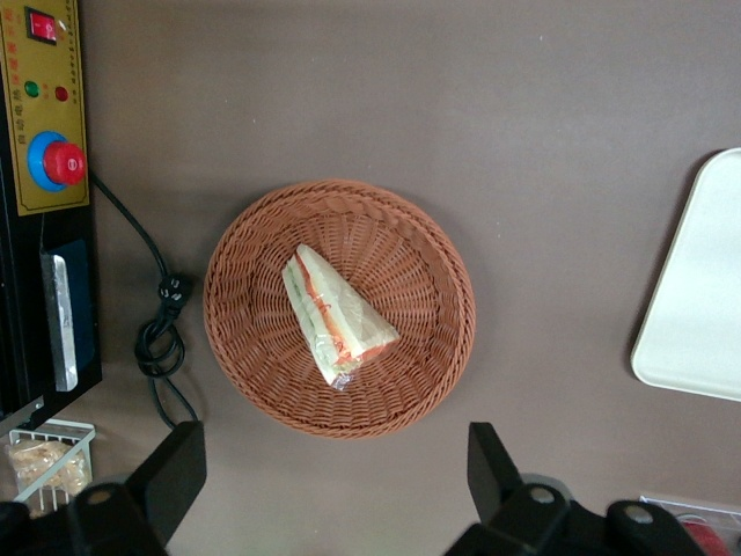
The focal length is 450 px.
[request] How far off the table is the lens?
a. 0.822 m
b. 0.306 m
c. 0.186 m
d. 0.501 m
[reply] d.
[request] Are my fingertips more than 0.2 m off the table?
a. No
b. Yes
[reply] b.
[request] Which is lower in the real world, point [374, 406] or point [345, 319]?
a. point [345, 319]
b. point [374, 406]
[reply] b.
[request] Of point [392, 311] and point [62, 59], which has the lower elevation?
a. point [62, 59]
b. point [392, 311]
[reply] b.
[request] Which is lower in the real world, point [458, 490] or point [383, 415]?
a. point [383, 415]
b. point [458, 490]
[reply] b.
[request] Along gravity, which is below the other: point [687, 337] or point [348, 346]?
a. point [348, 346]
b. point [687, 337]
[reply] b.
